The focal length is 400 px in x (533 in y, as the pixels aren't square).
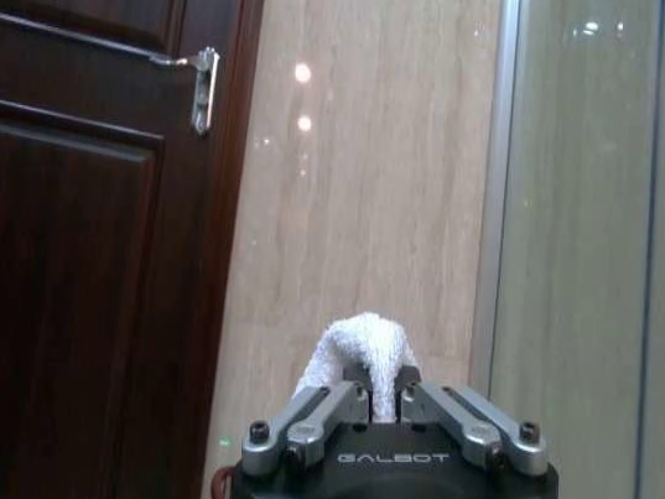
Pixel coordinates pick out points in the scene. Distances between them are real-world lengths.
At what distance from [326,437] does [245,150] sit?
2.297 ft

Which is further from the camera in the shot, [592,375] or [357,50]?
[357,50]

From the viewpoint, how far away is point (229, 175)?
0.769 m

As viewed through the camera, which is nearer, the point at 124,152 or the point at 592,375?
the point at 592,375

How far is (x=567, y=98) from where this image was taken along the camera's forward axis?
0.751 metres

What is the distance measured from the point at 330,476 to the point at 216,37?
0.919 metres

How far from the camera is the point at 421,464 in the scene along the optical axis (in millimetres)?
117

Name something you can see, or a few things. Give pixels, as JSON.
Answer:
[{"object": "towel", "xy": [362, 352]}]

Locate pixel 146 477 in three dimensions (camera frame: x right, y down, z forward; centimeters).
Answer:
(-37.2, 34.5, 83.6)

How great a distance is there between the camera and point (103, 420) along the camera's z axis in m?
0.838

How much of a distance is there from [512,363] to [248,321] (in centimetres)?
50.2

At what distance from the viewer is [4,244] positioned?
84.4 centimetres

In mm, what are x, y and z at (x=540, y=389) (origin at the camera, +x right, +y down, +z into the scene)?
(360, 181, 667)

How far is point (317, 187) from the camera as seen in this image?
2.618 feet

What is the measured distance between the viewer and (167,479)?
2.392ft

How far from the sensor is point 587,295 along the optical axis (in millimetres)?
617

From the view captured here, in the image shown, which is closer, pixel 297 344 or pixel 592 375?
pixel 592 375
